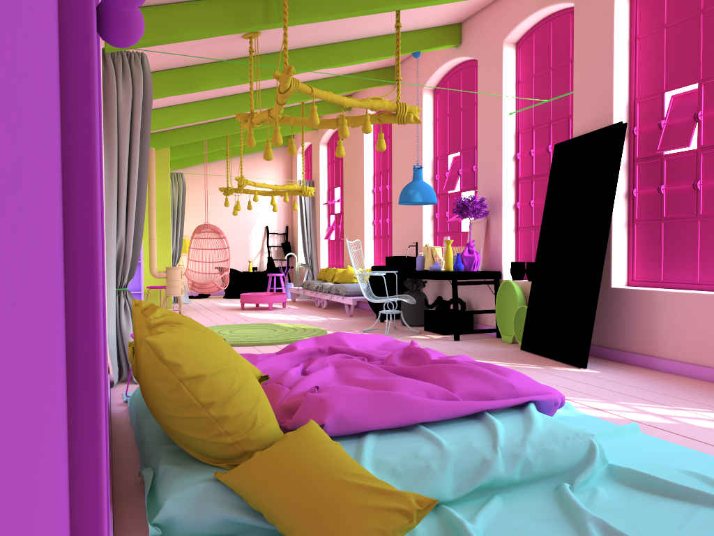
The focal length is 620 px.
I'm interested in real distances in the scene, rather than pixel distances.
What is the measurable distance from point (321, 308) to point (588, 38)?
277 inches

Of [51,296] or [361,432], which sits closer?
[51,296]

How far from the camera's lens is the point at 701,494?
257 cm

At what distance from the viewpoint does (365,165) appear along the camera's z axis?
11567 mm

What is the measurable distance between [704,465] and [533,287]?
11.9 feet

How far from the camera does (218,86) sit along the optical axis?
7190 millimetres

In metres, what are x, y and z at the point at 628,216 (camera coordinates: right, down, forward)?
(2.62, -0.56, 5.97)

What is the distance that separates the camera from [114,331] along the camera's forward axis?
5.00 meters

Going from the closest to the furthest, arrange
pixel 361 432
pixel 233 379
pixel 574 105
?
pixel 233 379, pixel 361 432, pixel 574 105

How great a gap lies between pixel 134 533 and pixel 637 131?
5.50 meters

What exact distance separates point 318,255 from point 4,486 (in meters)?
14.0

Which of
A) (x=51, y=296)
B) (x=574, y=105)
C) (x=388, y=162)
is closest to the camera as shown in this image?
(x=51, y=296)

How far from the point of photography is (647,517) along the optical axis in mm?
2428

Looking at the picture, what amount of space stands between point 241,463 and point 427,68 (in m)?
8.04

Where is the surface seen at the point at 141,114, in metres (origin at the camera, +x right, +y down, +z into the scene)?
(-1.84, -1.38, 5.29)

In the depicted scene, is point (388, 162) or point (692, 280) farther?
point (388, 162)

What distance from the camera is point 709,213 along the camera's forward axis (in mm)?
5190

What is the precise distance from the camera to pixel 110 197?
5099 mm

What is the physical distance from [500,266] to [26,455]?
25.0 ft

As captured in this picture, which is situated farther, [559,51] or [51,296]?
[559,51]

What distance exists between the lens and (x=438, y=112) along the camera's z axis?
9359 millimetres

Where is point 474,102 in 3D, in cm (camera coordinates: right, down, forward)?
(160, -236, 845)

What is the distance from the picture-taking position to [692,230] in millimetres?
5345
